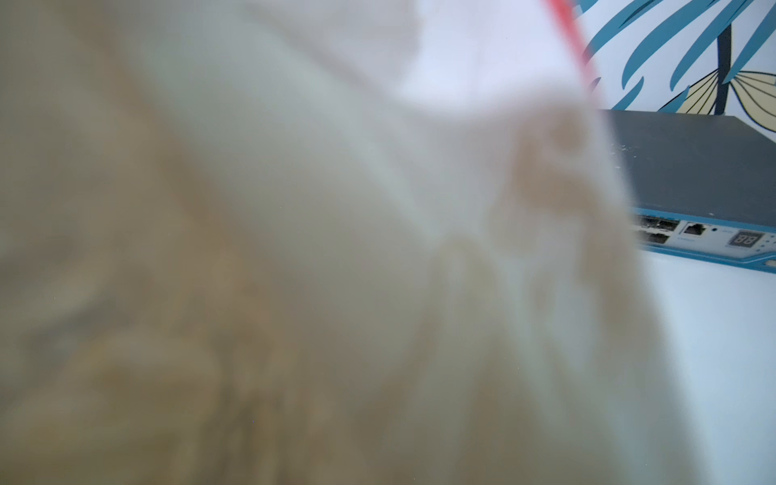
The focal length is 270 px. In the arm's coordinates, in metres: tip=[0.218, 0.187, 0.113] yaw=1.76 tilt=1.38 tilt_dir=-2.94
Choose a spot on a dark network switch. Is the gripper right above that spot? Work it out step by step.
Dark network switch: at (692, 177)
Spot straight below the gripper: (390, 454)
Error right in the image ~ 0.327 m
Error up in the image ~ 0.224 m
Image right, in the arm's axes = (cos(yaw), sin(yaw)) = (cos(1.76), sin(1.76)) = (-0.188, 0.982)
Image up, in the arm's axes = (-sin(yaw), cos(yaw)) = (-0.982, -0.188)
Move = error right * image right + error up * image up = 0.327 * (-0.188, 0.982) + 0.224 * (-0.982, -0.188) = (-0.281, 0.279) m
Goal = tip + move = (0.218, 0.187) + (-0.281, 0.279) = (-0.063, 0.466) m
Distance to move = sqrt((-0.281)**2 + 0.279**2) = 0.396 m
Lined up (within 0.02 m)? 0.396 >= 0.02, so no
